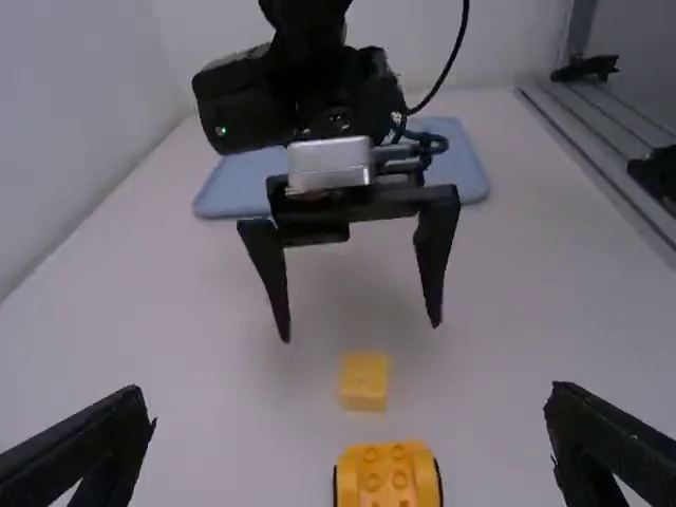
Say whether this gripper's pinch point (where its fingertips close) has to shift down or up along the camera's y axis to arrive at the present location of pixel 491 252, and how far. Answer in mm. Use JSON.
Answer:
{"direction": "up", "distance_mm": 39}

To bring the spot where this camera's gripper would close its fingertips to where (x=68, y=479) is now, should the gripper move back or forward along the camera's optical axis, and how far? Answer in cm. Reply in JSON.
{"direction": "back", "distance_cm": 2.6}

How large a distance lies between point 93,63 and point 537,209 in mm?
669

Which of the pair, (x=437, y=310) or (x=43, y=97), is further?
(x=43, y=97)

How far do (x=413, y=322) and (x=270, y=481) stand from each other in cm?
16.8

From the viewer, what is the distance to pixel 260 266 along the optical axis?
0.817 feet

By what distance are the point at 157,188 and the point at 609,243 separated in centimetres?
59.9

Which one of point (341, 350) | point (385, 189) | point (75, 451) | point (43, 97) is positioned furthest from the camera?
point (43, 97)

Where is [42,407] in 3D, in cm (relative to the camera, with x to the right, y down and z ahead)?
(-24.3, 12.0, 32.6)

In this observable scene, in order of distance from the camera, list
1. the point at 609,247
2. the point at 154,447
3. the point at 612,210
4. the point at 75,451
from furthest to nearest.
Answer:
the point at 612,210 > the point at 609,247 > the point at 154,447 > the point at 75,451

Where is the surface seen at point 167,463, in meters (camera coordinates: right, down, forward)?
(-0.122, 0.140, 0.278)

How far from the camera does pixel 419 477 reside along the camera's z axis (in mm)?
228

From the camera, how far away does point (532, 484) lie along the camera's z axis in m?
0.25

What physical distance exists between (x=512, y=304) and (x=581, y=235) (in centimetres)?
14.1

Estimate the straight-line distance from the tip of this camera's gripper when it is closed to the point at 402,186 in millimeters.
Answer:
177

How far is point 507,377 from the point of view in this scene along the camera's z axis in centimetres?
30.7

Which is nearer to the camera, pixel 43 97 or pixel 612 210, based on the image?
pixel 612 210

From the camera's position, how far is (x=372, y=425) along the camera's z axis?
0.942 ft

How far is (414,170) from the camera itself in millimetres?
255

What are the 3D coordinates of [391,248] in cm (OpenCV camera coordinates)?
(4.8, -1.0, 44.8)

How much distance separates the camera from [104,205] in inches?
23.34

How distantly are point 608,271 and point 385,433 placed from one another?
0.882 ft

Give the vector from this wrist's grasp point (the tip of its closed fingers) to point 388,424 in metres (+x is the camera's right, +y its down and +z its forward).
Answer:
(0.028, 0.082, 0.192)

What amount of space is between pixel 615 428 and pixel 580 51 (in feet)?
2.92

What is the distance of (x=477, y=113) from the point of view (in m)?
0.74

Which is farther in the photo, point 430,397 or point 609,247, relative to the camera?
point 609,247

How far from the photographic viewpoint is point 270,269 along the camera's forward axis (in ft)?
0.82
